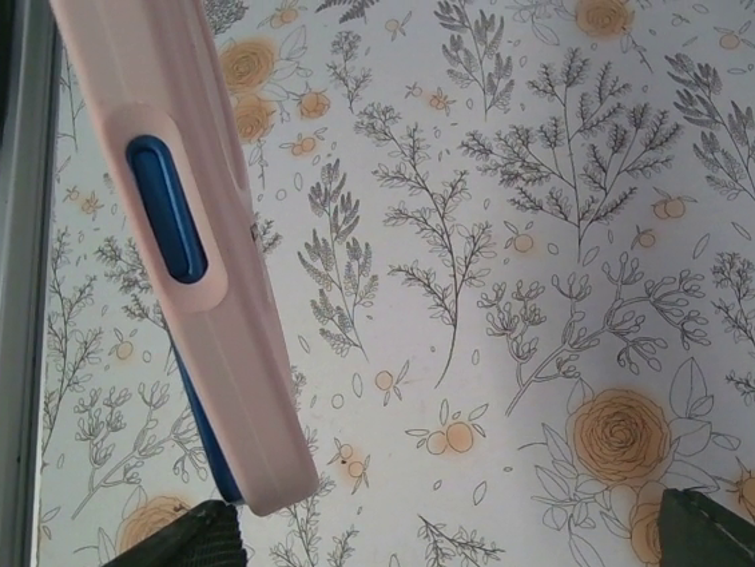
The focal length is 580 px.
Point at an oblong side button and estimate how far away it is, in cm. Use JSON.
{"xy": [146, 153], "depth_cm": 7.3}
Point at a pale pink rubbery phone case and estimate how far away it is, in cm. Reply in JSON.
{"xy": [138, 40], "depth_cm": 6.9}
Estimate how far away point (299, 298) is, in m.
0.28
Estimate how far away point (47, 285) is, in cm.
30.9
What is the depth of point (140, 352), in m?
0.28
